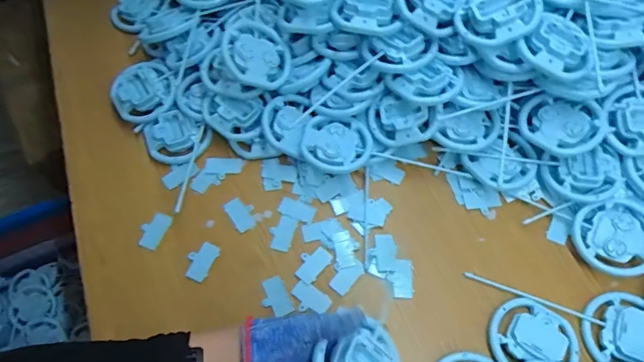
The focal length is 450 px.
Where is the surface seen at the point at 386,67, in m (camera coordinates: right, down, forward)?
(0.090, -0.159, 0.628)

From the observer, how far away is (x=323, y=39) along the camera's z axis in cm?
68.0

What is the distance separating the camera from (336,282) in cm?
60.4

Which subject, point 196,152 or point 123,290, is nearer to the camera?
point 123,290

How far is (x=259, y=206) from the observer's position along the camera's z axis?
65.7cm

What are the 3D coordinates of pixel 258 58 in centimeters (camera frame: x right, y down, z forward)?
(-9.2, -17.7, 64.4)

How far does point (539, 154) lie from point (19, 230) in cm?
117.0

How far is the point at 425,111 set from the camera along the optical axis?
629 mm

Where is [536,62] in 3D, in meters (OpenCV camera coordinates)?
(0.276, -0.153, 0.578)

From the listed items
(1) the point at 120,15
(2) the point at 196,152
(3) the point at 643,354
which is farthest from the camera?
(1) the point at 120,15

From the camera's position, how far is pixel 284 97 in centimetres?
68.1

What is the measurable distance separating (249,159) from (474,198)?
1.125ft

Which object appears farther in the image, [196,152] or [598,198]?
[196,152]

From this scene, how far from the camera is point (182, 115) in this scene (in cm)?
71.1

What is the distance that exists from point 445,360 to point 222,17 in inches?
24.01

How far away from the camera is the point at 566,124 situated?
0.62 meters

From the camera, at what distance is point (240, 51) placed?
0.64 m

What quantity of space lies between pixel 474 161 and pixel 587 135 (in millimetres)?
149

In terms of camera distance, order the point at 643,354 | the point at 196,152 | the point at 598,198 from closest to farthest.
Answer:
1. the point at 643,354
2. the point at 598,198
3. the point at 196,152

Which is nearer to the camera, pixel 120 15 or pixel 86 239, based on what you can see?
pixel 86 239

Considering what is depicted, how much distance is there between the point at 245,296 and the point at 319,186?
190mm

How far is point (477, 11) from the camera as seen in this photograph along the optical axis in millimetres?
594

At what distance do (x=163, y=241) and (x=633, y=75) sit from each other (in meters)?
0.70
